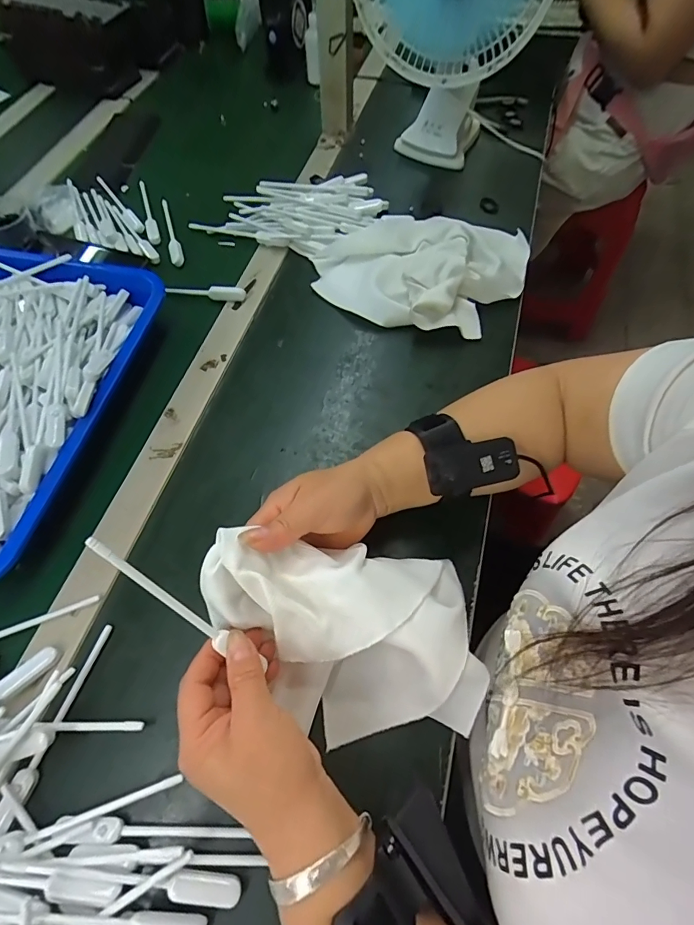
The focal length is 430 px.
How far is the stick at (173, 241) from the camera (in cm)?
58.4
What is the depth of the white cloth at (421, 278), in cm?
52.2
